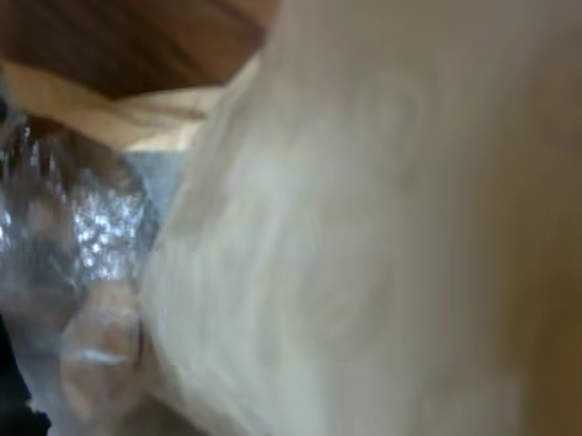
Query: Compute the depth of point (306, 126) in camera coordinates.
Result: About 4.0in.
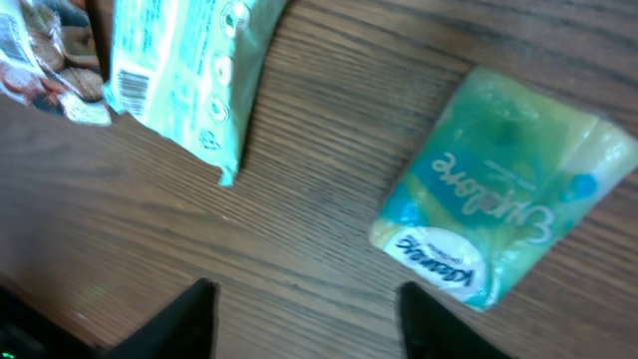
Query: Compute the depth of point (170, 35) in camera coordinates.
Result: About 5.1in.
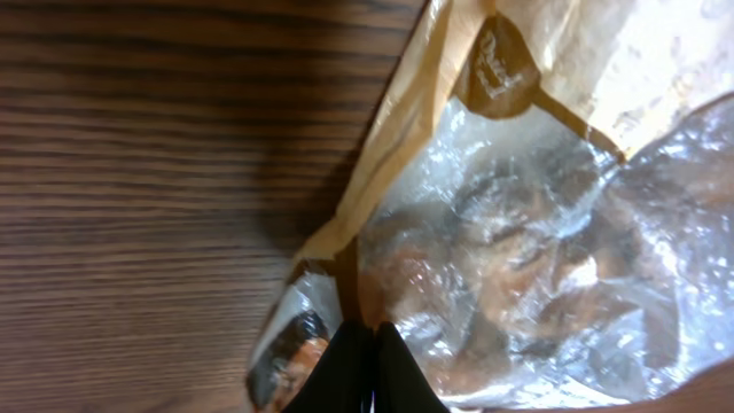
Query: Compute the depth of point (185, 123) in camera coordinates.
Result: About 3.4in.
